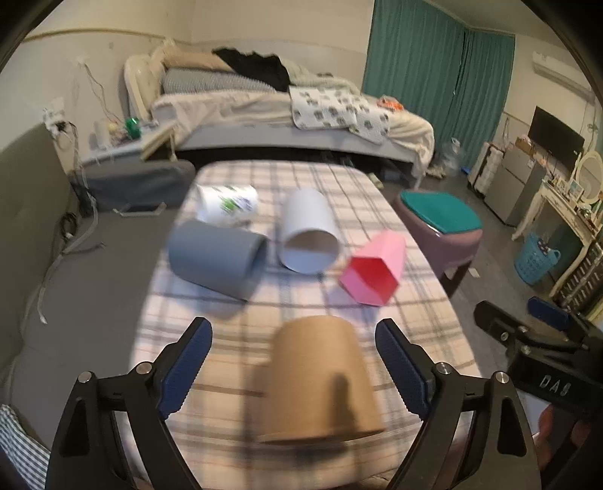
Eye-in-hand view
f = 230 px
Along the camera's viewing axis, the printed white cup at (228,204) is 29.5 cm out.
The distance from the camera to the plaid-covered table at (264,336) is 22.5 cm.
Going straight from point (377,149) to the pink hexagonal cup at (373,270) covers 147.9 cm.
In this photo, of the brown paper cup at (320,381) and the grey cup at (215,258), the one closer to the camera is the brown paper cup.
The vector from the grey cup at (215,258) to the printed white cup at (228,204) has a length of 11.0 cm.
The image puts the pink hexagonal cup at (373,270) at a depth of 23.6 cm.
